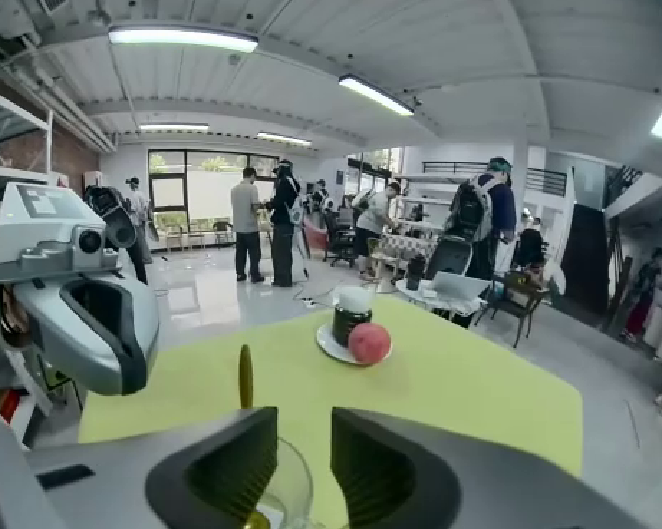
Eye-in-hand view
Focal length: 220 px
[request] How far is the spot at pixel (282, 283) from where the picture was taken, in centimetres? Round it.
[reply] Looks like 271 cm.
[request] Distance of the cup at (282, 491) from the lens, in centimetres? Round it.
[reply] It's about 14 cm away.
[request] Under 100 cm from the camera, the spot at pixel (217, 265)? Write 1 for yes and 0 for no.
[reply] 0
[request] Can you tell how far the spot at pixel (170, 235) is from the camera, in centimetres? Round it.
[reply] 388 cm, roughly.
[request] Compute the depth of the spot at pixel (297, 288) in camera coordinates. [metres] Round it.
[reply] The camera is 2.69 m from the spot at pixel (297, 288).
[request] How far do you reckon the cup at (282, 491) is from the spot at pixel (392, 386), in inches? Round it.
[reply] The distance is about 9 in.
